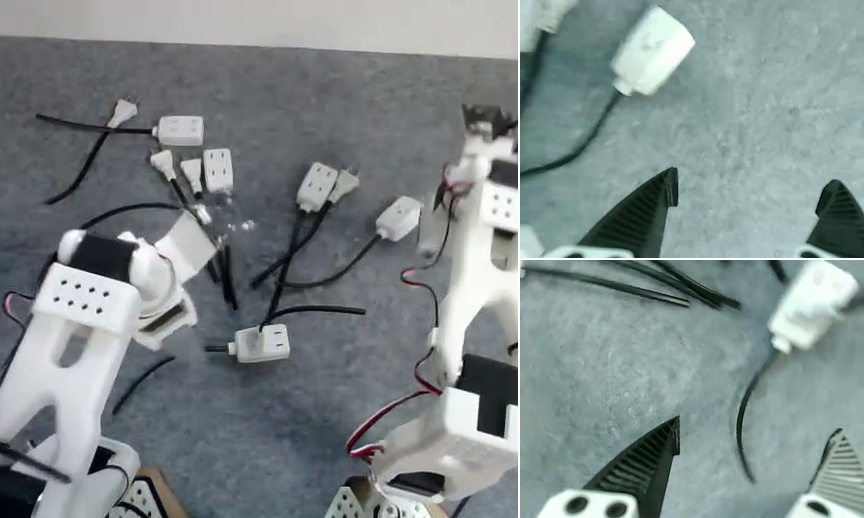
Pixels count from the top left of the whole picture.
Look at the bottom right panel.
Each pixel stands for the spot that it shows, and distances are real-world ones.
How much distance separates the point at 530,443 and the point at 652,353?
0.154 m

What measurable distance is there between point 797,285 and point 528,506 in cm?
32.7

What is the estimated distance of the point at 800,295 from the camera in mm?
158

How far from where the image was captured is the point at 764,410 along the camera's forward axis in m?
0.189

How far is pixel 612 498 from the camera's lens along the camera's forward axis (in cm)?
7.4

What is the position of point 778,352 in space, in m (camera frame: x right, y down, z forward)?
(0.062, -0.027, 0.175)

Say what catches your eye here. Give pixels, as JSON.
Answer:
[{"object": "white socket", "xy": [810, 306]}]

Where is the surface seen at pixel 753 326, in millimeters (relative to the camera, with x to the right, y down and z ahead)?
(44, -45, 173)

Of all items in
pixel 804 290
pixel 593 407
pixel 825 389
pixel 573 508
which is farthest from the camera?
pixel 593 407

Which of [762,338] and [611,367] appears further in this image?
[611,367]

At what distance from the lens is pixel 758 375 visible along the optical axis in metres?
0.182

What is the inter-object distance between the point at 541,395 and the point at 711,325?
161 millimetres

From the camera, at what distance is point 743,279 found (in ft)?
0.543

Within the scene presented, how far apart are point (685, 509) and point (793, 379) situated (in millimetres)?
153

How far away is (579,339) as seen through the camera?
196 millimetres

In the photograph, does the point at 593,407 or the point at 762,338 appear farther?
the point at 593,407

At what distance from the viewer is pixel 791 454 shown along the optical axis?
19.5cm

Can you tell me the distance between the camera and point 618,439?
0.215 m
